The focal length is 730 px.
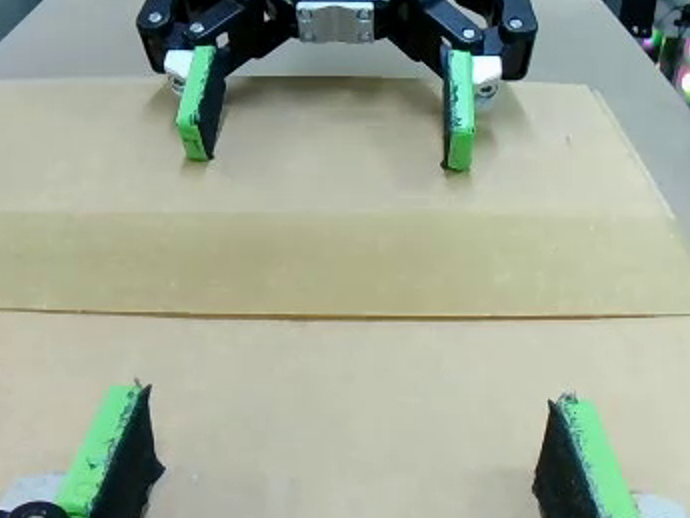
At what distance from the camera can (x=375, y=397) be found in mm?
161

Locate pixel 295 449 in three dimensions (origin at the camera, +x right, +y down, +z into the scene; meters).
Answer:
(-0.010, 0.040, 0.149)

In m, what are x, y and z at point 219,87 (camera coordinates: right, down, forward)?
(-0.046, -0.064, 0.261)

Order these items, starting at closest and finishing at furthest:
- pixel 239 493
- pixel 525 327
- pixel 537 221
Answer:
1. pixel 239 493
2. pixel 525 327
3. pixel 537 221

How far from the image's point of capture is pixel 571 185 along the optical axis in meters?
0.236

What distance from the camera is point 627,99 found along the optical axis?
0.524 metres

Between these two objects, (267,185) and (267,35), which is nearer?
(267,185)

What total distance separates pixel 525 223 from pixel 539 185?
2.4 centimetres

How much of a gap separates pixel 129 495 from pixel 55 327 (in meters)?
0.068

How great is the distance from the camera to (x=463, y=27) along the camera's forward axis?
0.812 ft

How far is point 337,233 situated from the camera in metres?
0.213

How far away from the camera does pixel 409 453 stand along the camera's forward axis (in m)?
0.149

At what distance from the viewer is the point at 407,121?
0.275 m

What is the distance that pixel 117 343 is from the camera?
0.173 m

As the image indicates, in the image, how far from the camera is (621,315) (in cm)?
18.2

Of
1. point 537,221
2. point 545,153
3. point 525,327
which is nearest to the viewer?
point 525,327

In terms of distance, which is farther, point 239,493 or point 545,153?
point 545,153

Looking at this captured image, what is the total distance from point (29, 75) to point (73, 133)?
35.3cm

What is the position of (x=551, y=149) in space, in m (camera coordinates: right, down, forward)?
(0.077, -0.040, 0.261)

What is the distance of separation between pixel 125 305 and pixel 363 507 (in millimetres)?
85

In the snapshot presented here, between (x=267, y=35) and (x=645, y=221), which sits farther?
(x=267, y=35)

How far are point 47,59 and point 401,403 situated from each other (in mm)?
534

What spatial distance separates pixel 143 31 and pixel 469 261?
0.487 ft
